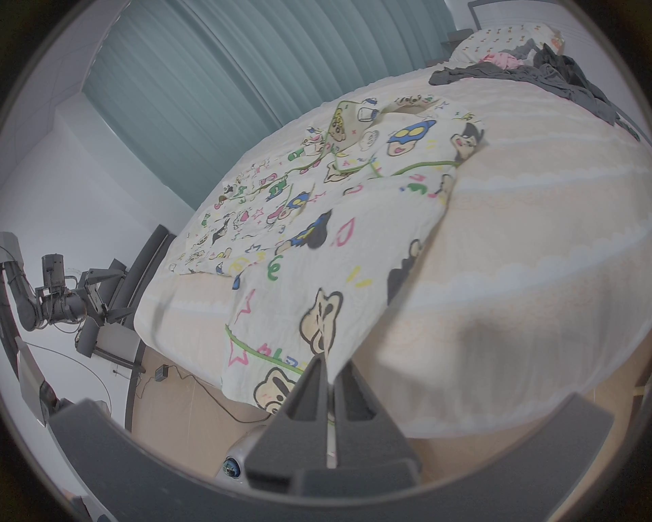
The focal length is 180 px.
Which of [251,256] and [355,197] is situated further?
[251,256]

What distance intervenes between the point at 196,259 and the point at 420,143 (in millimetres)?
399

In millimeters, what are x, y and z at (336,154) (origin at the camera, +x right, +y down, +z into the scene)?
(16, -157, 233)

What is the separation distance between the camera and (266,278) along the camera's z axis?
0.416ft

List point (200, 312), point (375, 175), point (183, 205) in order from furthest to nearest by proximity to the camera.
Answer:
1. point (183, 205)
2. point (200, 312)
3. point (375, 175)

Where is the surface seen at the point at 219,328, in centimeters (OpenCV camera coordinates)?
(-11.0, 7.0, 16.0)

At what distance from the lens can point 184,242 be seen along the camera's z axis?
0.510m

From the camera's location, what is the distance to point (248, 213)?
0.277 m

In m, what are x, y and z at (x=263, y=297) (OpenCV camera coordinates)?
(-0.044, 0.026, 0.119)

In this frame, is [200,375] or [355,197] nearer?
[355,197]

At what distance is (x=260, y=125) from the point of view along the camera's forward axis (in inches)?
49.57

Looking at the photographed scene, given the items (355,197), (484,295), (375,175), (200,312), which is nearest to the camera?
(484,295)

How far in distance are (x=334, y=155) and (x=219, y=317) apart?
252mm

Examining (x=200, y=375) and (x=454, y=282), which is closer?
(x=454, y=282)

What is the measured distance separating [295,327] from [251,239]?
152mm

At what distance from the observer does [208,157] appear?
147.6 cm

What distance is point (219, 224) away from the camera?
13.18 inches

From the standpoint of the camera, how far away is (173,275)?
37.0cm

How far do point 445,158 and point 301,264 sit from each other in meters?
0.144

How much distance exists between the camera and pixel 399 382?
71 mm

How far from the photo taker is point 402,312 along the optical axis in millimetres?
88

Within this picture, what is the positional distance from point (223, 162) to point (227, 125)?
41.1cm

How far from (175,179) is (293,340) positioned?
8.522 ft
